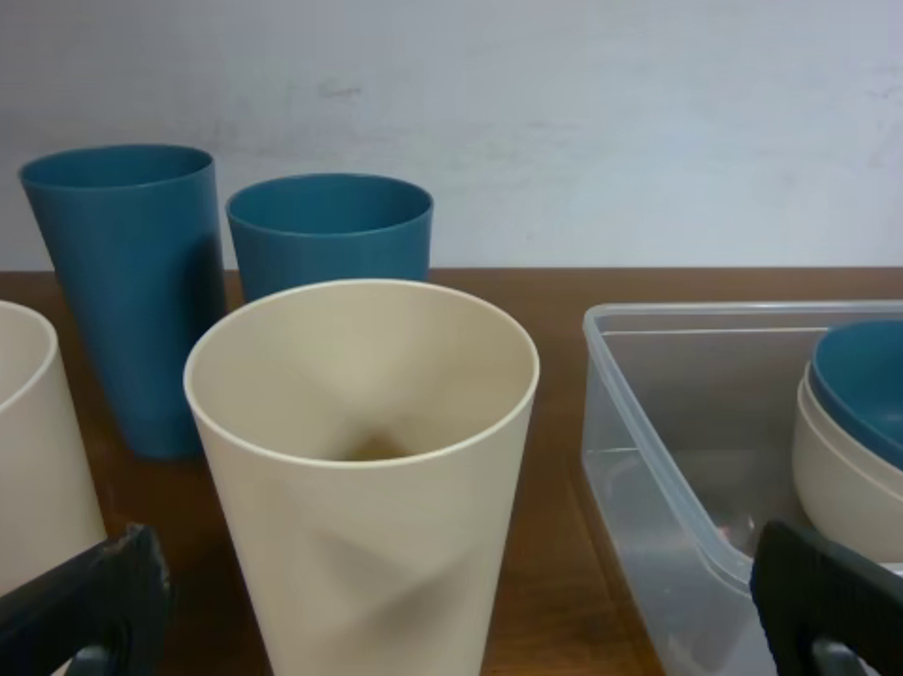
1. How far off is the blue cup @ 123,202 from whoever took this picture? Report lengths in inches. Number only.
11.0
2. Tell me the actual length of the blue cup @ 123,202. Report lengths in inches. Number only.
7.0
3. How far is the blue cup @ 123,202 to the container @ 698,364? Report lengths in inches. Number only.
12.3
